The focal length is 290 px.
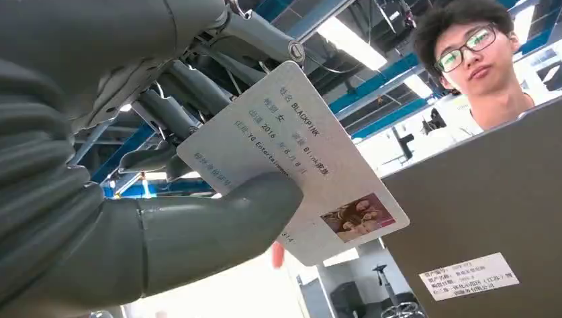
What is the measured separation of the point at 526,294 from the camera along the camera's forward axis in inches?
8.29

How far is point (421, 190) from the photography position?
219 mm

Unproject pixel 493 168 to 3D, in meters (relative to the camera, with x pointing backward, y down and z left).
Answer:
(-0.196, 0.007, -0.147)

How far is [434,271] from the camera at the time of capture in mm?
234

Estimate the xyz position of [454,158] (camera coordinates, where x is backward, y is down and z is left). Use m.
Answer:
(-0.203, 0.000, -0.125)

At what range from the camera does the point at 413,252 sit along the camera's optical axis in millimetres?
236

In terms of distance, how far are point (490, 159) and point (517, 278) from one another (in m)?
0.10

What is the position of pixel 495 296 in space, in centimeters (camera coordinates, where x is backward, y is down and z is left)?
(-22.0, 10.8, -16.8)

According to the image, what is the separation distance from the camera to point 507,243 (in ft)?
0.67

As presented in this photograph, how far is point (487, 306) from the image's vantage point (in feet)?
0.74

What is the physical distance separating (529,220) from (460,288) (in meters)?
0.08

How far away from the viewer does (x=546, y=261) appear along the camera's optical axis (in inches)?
7.84

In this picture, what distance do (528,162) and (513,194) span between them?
0.03 meters

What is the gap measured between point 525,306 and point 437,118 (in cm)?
165.5

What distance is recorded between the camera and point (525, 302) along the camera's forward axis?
21.2 cm

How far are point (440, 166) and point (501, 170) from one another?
0.04 m

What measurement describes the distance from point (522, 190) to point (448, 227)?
0.05 meters

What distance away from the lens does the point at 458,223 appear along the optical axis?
0.21m
